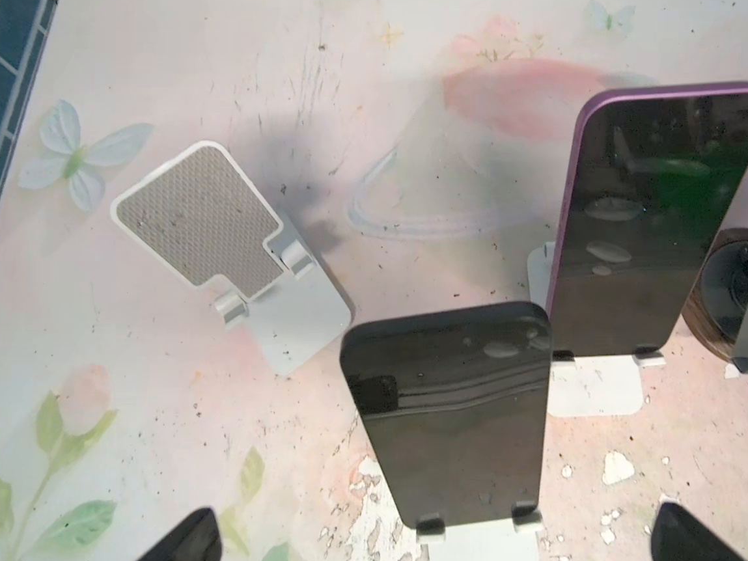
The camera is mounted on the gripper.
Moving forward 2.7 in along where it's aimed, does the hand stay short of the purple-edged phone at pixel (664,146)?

Yes

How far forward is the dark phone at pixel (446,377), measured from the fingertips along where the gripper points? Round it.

6 cm

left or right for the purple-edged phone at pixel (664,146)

Right

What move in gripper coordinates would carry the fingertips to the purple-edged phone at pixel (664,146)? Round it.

Right 9 cm, up 5 cm, forward 11 cm

